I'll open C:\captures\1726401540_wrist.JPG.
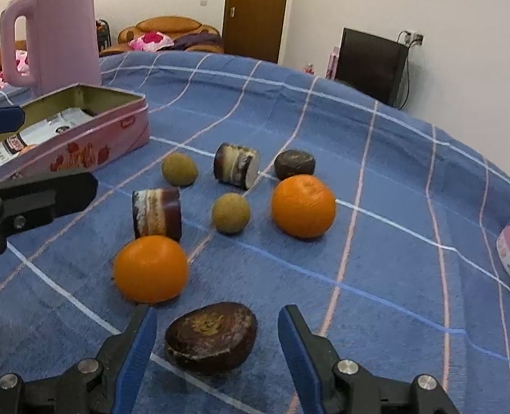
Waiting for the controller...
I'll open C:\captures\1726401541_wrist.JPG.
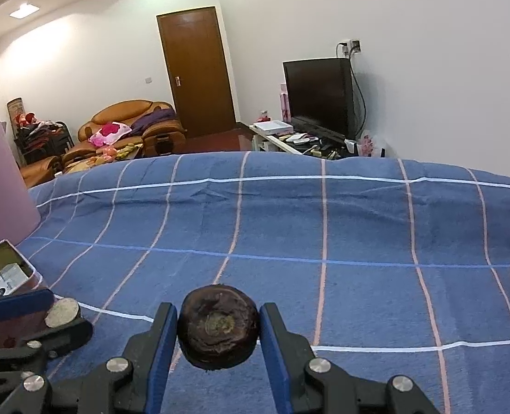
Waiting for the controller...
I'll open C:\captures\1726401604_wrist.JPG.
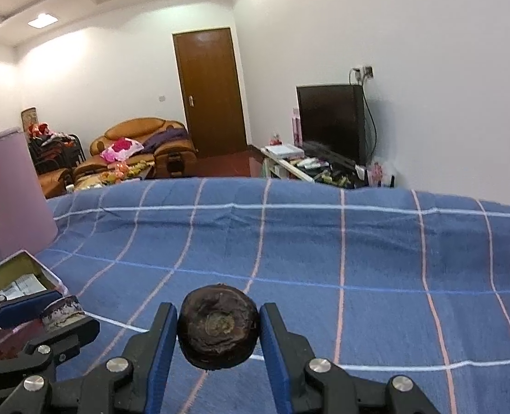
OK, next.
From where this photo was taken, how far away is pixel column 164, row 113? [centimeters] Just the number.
399
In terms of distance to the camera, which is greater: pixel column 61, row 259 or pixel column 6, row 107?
pixel column 6, row 107
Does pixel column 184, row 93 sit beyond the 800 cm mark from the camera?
nope
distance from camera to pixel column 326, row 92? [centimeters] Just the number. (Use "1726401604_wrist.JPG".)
162
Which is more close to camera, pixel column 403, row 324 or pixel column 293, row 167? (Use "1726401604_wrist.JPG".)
pixel column 403, row 324
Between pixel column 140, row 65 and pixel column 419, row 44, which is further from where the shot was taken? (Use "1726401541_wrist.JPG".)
pixel column 140, row 65
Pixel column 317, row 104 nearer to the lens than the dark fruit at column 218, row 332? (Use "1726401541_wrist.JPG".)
nope
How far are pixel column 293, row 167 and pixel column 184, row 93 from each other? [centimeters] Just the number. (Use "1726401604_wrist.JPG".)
292
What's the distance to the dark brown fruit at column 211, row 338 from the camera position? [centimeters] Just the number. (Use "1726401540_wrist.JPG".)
11
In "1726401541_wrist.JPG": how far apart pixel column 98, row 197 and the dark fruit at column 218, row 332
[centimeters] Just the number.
34
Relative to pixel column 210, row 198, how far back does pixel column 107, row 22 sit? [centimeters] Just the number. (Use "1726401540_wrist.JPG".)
292
